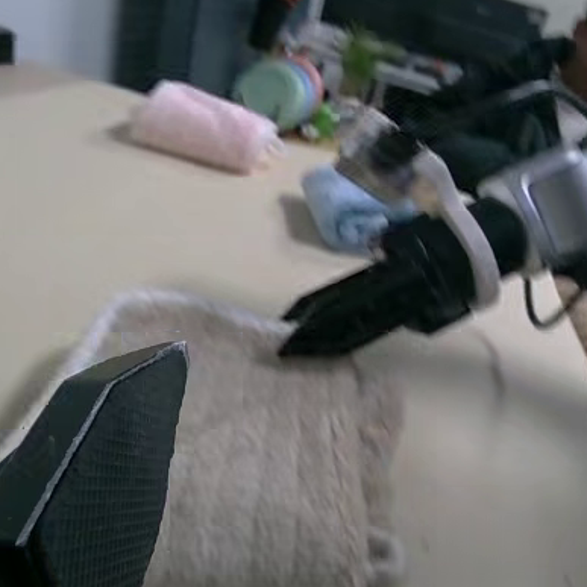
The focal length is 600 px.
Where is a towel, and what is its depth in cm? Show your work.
Pixel: (185, 122)
Endpoints: (141, 107), (282, 149)
Apparent size = sqrt((282 - 141)^2 + (149 - 107)^2) = 147 px
Physical size ≈ 15.2 cm
Depth = focal length * physical size / apparent size = 600 * 15.2 / 147 = 62.0 cm
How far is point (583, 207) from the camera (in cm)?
31.0
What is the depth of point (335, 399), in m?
0.258
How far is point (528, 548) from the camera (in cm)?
24.7
